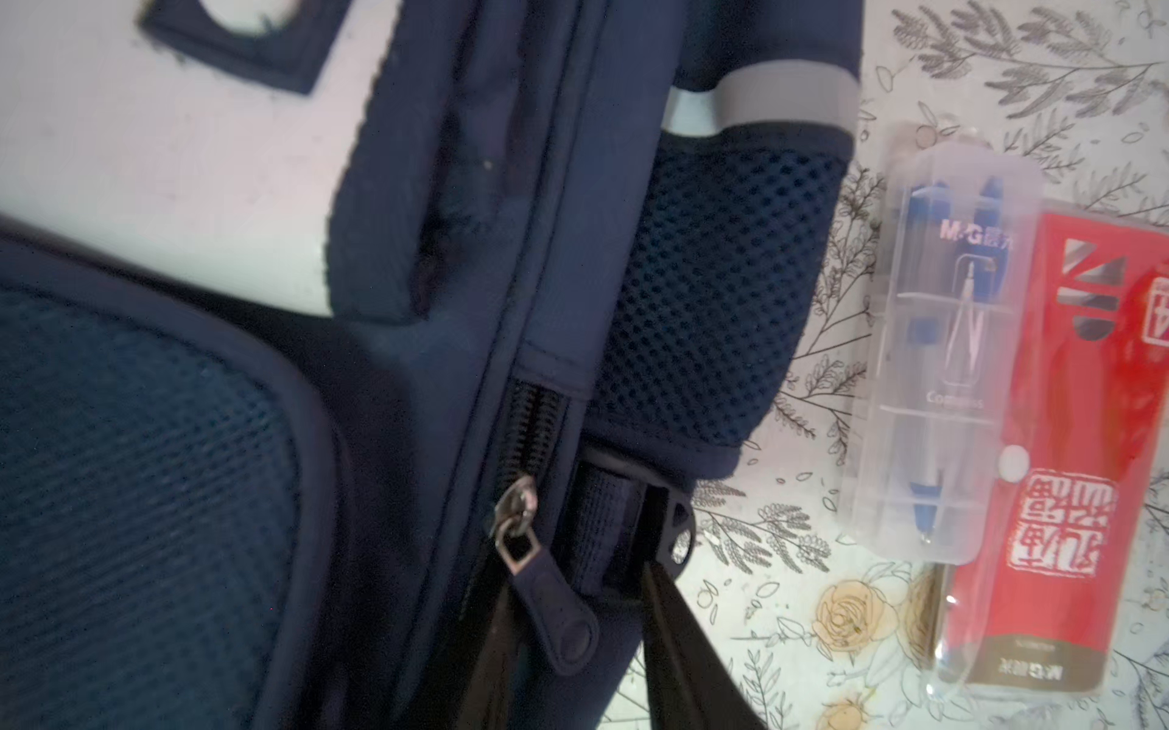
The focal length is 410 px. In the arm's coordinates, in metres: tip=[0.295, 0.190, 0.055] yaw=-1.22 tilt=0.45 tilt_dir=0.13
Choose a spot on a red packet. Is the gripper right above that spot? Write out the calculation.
Red packet: pixel (1029, 604)
Where the gripper would land: (572, 589)
Offset right in the image ~ 0.174 m
Offset up in the image ~ -0.038 m
Image right, in the arm's axes = (cos(yaw), sin(yaw)) = (cos(-1.22), sin(-1.22)) = (0.344, -0.939)
Image up, in the arm's axes = (-sin(yaw), cos(yaw)) = (0.939, 0.344)
Move = offset right * image right + offset up * image up = 0.174 * (0.344, -0.939) + (-0.038) * (0.939, 0.344) = (0.024, -0.176) m
New position = tip + move = (0.295, 0.190) + (0.024, -0.176) = (0.319, 0.014) m
Distance to move = sqrt(0.024**2 + (-0.176)**2) = 0.178 m
Lined up (within 0.02 m)? 0.178 >= 0.02, so no
